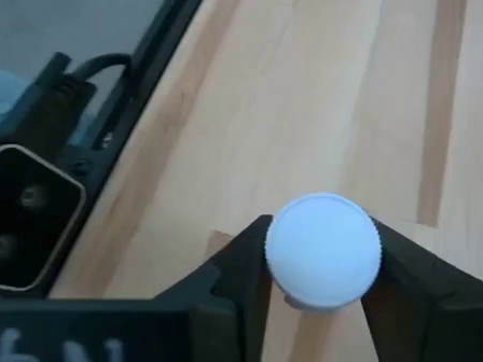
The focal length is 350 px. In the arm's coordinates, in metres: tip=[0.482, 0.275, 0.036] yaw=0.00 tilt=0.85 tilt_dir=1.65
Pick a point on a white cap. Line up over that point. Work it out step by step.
White cap: pixel (322, 249)
Going straight down, the gripper lands at: (314, 230)
Error right in the picture ≈ 0.002 m
Error up in the picture ≈ -0.014 m
Picture right, in the arm's axes = (cos(yaw), sin(yaw)) = (cos(0.00), sin(0.00)) = (1.000, 0.000)
Picture up, in the arm's axes = (-sin(yaw), cos(yaw)) = (0.000, 1.000)
Move = error right * picture right + error up * picture up = 0.002 * (1.000, 0.000) + (-0.014) * (0.000, 1.000) = (0.002, -0.014) m
New position = tip + move = (0.482, 0.275) + (0.002, -0.014) = (0.484, 0.261) m
Length of the move = sqrt(0.002^2 + (-0.014)^2) = 0.014 m
Already lined up (within 0.02 m)? 0.014 < 0.02, so yes
